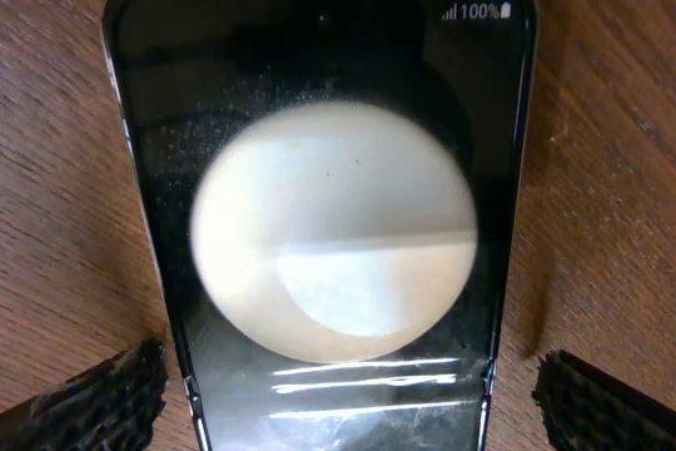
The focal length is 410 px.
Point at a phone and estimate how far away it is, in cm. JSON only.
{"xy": [217, 62], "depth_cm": 6.9}
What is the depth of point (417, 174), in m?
0.08
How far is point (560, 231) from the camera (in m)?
0.09
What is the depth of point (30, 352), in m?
0.09
